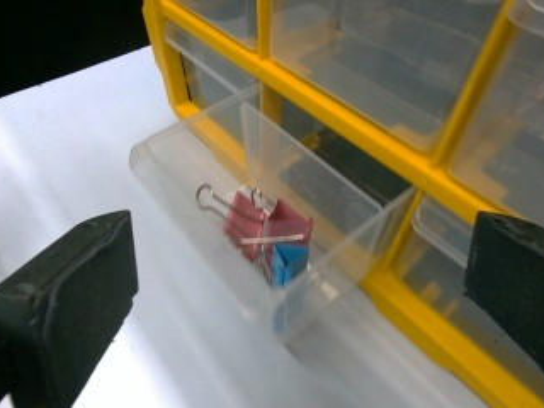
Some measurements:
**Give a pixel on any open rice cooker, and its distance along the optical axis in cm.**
This photo doesn't show any open rice cooker.

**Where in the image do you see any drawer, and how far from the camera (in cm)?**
(x=191, y=153), 22.8 cm

